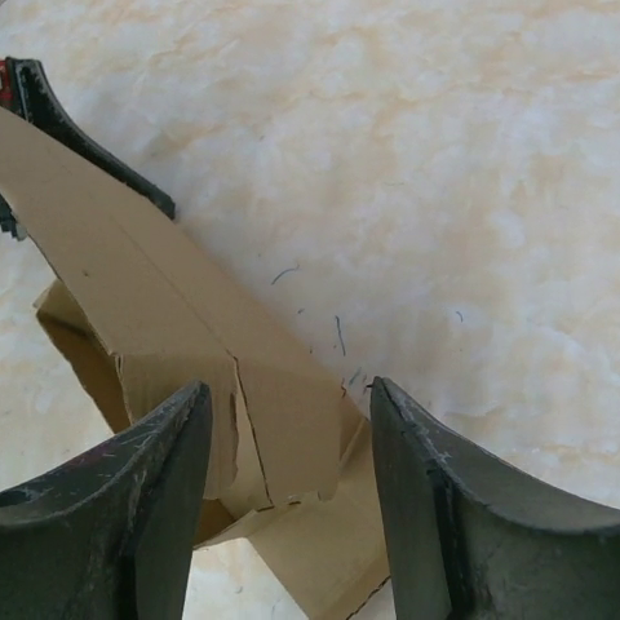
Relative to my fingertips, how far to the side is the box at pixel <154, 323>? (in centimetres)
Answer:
The TCP must translate sideways to align with the box at pixel <154, 323>, by 4.2 centimetres left.
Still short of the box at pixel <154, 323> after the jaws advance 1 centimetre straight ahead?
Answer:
Yes
